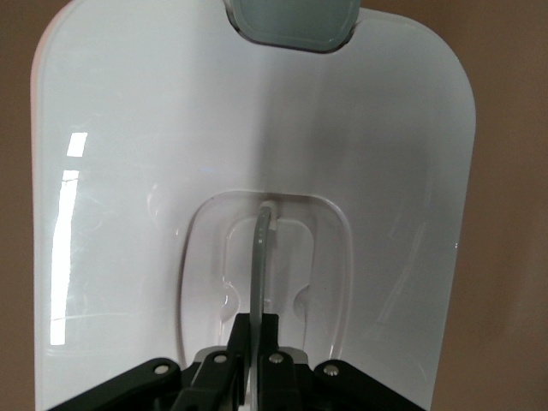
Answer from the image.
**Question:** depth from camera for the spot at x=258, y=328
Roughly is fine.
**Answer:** That's 15 centimetres.

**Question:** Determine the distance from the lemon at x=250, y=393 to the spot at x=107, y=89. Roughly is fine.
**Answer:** I can't spot any lemon.

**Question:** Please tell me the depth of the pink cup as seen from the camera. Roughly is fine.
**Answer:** I can't tell, because I don't see any pink cup.

